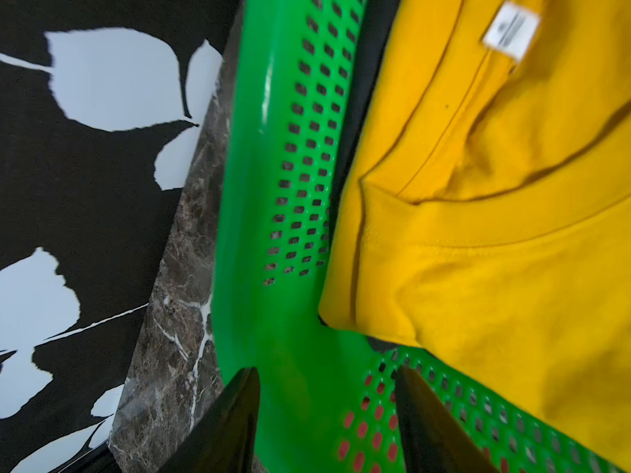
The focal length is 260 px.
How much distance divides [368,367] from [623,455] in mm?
99

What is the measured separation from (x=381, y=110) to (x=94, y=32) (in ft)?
0.66

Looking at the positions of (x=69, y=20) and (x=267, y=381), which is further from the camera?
(x=69, y=20)

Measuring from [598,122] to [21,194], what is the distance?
32.7 cm

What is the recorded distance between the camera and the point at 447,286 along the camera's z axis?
0.12 m

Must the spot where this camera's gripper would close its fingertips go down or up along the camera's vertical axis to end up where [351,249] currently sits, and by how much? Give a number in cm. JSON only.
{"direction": "up", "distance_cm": 4.3}

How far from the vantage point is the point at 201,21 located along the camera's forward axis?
0.22 m

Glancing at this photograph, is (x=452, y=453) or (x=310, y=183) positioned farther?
(x=310, y=183)

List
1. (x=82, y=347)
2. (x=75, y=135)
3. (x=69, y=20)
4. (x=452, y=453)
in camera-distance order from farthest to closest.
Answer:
(x=82, y=347)
(x=75, y=135)
(x=69, y=20)
(x=452, y=453)

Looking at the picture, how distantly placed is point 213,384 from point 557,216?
32.6 cm

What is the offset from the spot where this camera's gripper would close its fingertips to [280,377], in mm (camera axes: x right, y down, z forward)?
(-21, 12, 28)

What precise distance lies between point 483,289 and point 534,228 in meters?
0.03

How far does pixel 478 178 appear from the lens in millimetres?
107

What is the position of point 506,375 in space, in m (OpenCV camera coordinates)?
(0.083, 0.056, 0.112)

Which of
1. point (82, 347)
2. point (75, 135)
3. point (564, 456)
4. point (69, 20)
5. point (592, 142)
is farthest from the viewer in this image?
point (82, 347)

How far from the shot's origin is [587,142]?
0.09 m

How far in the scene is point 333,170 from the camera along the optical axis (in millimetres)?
134

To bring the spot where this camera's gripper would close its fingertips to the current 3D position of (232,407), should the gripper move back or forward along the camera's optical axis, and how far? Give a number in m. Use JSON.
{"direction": "back", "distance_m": 0.024}

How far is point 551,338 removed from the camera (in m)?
0.10

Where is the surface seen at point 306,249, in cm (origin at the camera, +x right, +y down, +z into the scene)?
(-0.4, 0.6, 13.8)

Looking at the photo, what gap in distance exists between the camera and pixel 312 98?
0.11 meters

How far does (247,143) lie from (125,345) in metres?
0.38

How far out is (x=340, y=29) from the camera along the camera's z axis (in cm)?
10.9

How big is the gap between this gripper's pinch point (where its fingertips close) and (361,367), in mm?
57

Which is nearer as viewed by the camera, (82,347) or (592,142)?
(592,142)

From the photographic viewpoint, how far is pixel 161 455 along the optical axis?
14.76 inches

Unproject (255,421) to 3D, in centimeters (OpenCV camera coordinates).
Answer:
(-1.8, 5.4, 8.4)
